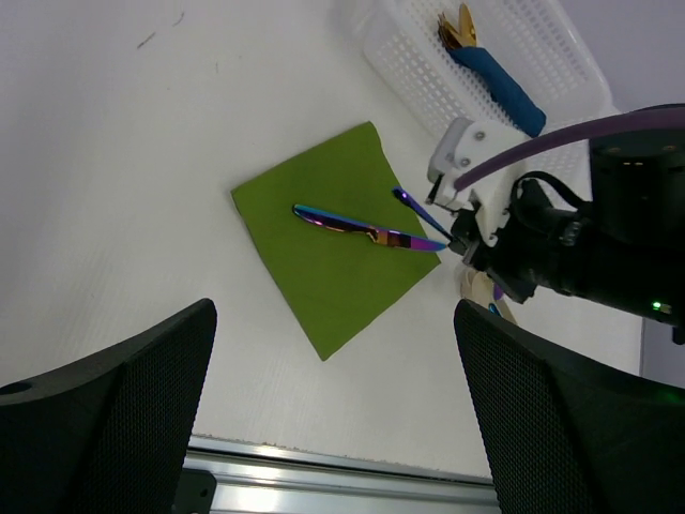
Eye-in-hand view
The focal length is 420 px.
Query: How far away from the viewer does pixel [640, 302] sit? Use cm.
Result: Depth: 23.6 cm.
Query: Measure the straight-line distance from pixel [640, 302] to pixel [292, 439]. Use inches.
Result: Roughly 12.5 in.
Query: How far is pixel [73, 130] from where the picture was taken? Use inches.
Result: Close to 13.5 in.
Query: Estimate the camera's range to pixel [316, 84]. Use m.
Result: Looks like 0.465 m.
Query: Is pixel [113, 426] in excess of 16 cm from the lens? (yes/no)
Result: no
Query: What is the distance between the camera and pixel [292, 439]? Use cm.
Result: Somewhere near 40.8 cm.
